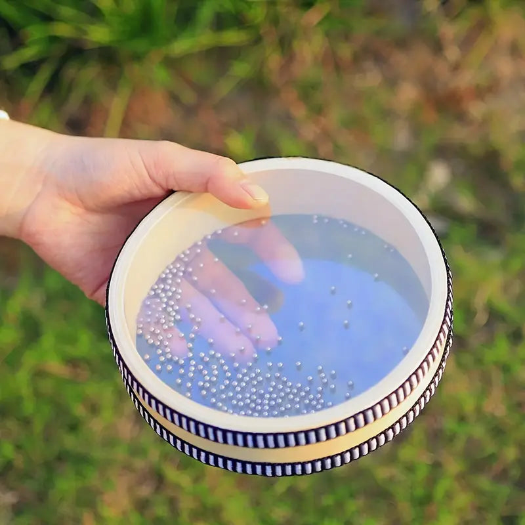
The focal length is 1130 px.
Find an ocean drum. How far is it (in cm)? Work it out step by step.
Position in the image: (282, 318)
Edges: (117, 355), (450, 281)
Size in pixels = sqrt((450 - 117)^2 + (355 - 281)^2) = 341 px
True size ≈ 18.0 cm
Depth = focal length * true size / size in pixels = 1130 * 18.0 / 341 = 59.6 cm
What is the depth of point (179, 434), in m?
0.545
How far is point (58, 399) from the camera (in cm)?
80.6
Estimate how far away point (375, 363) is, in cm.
57.2
